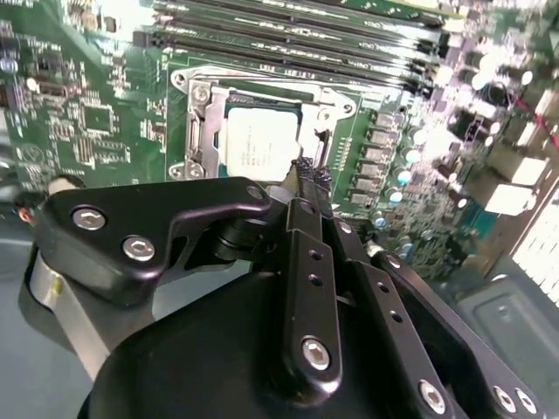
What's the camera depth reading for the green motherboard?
approximately 7.9 in
